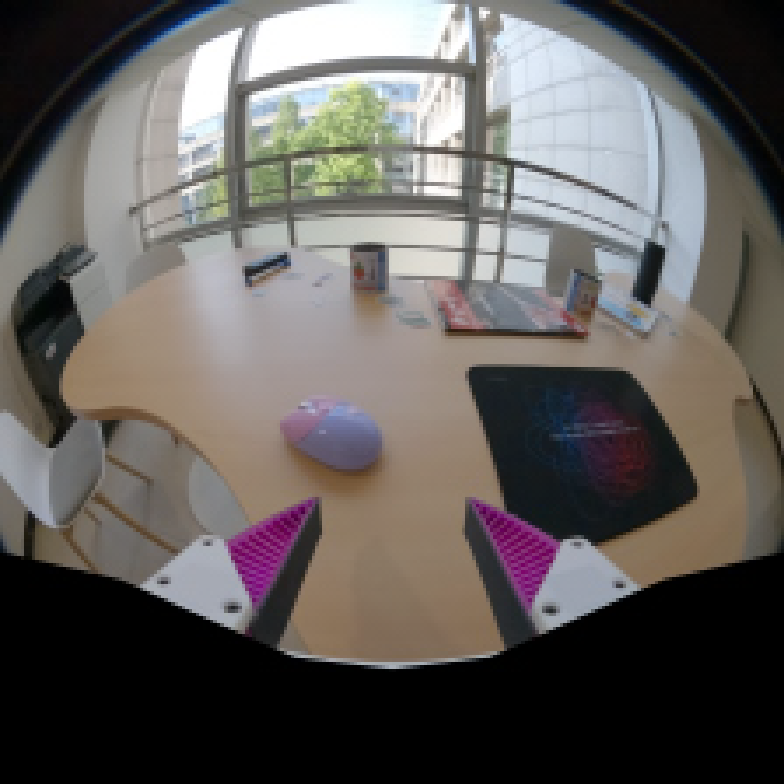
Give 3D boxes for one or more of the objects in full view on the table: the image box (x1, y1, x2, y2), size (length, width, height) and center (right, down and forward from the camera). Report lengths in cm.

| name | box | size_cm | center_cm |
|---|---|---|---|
| purple computer mouse | [280, 396, 382, 472] | [8.7, 5.5, 3.6] | [-5.5, 4.0, 27.3] |

